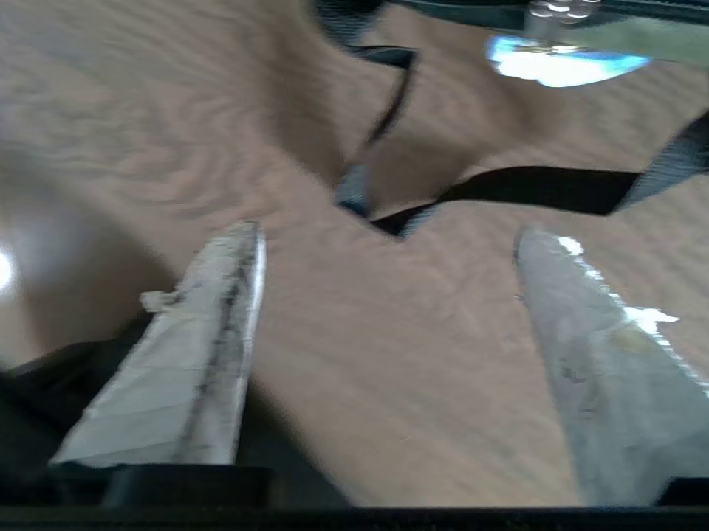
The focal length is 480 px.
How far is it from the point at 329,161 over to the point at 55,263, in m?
approx. 0.446 m

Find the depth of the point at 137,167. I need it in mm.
approx. 449 mm

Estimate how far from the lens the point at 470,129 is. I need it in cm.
approx. 29.5 cm

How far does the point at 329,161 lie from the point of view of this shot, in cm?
approx. 35.2 cm

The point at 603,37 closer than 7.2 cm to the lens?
no

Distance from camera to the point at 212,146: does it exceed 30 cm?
yes

